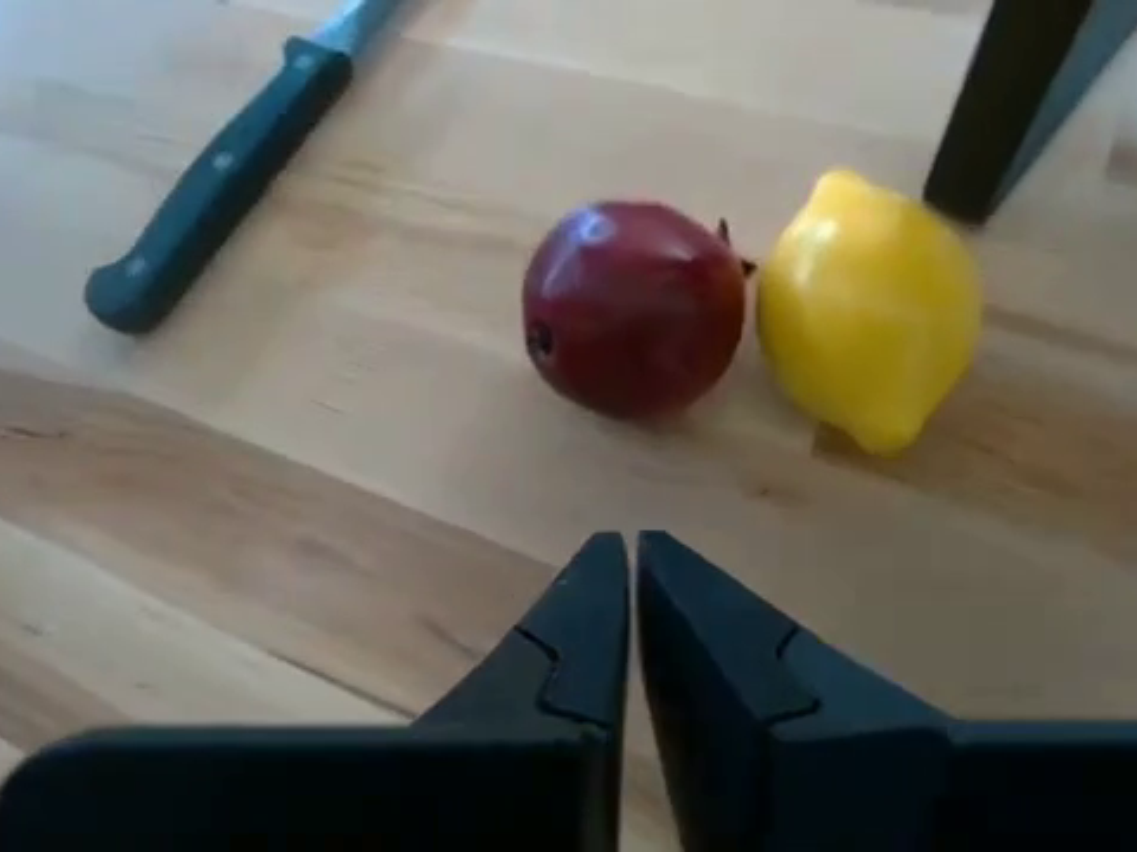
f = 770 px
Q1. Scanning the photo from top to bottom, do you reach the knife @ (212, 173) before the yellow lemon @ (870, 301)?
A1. yes

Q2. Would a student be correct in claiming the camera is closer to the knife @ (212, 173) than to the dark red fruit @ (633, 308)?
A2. no

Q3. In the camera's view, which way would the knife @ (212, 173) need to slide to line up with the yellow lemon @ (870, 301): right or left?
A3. right

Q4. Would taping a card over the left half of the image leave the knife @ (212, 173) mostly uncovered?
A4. no

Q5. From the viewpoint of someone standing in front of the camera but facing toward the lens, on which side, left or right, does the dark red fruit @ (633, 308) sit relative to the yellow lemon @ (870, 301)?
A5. right

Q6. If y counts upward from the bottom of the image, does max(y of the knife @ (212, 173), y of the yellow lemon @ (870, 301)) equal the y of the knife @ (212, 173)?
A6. yes

